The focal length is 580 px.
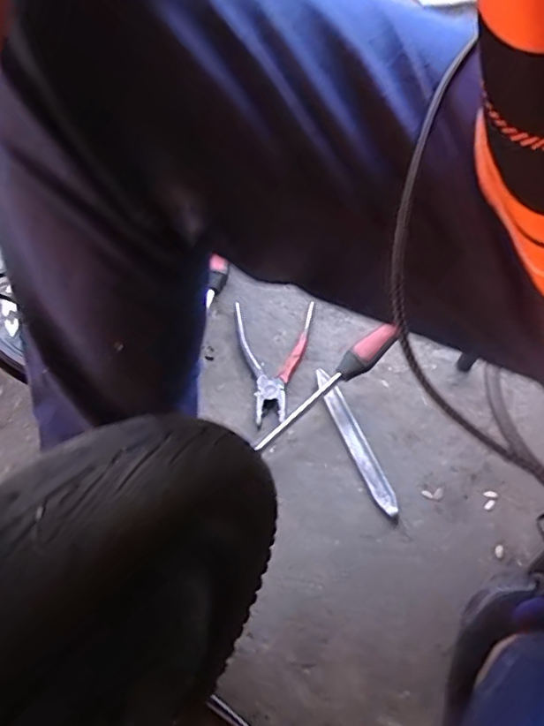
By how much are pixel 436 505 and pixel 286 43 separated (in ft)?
1.496

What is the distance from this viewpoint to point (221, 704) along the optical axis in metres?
0.490

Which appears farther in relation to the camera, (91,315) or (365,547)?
(365,547)

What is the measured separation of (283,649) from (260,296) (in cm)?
40.9

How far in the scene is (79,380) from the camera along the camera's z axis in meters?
0.367

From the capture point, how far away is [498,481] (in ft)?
1.957

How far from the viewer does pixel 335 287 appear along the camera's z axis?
33.3 cm

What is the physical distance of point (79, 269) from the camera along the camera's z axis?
32.3 centimetres

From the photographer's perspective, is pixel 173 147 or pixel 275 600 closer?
pixel 173 147

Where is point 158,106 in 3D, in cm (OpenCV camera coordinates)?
(-5.4, -12.2, 27.7)

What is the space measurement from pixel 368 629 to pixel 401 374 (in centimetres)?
27.6

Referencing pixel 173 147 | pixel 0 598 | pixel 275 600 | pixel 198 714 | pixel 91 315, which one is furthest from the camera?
pixel 275 600

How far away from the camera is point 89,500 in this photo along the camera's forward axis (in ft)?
0.800

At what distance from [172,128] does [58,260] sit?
10.0cm

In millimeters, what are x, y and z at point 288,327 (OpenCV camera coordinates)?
(20, -44, 722)

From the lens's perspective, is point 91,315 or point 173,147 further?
point 91,315

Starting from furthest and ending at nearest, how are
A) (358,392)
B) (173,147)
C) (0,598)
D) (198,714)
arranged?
(358,392), (198,714), (173,147), (0,598)

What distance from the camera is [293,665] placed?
1.675ft

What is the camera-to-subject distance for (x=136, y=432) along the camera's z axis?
28.2 centimetres

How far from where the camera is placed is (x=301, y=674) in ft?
1.662

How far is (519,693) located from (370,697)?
7.08 inches

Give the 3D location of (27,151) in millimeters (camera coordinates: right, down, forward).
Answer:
(-114, -99, 272)

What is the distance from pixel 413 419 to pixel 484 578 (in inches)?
6.98
